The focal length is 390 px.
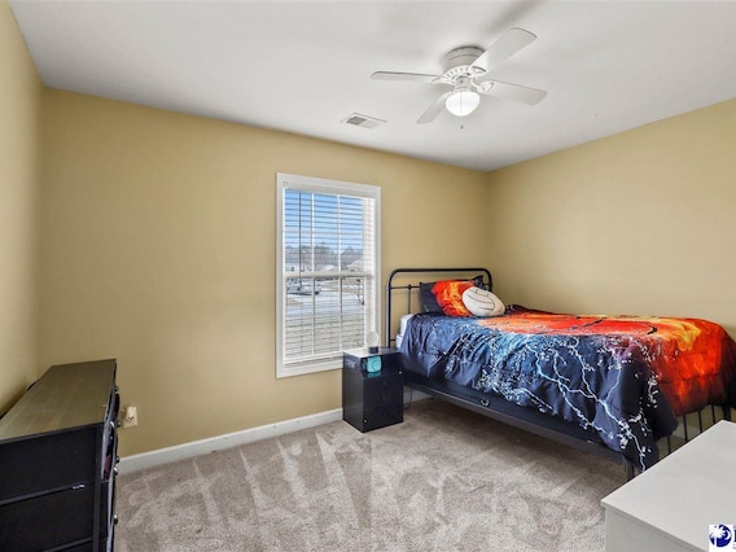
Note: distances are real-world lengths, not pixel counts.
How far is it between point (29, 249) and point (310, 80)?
184 centimetres

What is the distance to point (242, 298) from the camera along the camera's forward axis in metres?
3.08

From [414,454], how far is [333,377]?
1.01 m

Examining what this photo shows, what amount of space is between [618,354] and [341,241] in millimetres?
2305

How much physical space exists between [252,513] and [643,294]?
3.26 m

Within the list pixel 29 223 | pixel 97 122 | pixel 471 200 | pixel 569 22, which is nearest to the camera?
pixel 569 22

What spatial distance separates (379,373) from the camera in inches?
130

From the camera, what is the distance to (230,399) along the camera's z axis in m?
3.01

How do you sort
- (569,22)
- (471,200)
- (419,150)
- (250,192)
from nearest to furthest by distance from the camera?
(569,22), (250,192), (419,150), (471,200)

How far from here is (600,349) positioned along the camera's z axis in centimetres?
210

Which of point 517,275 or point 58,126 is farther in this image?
point 517,275

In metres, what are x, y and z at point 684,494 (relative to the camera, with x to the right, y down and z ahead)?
(0.57, 0.39, 0.70)

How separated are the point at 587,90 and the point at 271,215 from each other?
2393 millimetres

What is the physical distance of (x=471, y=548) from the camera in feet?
6.02

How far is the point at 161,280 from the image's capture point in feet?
9.08

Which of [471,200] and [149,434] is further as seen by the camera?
[471,200]

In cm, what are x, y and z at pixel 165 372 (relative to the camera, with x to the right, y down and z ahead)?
(-141, 67, 277)

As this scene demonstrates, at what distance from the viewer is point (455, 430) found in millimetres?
3215

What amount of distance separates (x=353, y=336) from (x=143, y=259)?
182cm

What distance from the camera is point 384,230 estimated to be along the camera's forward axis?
3796 millimetres

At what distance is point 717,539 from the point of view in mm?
584

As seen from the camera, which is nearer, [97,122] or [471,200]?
[97,122]

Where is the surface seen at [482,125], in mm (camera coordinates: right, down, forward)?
(912, -1198, 3108)
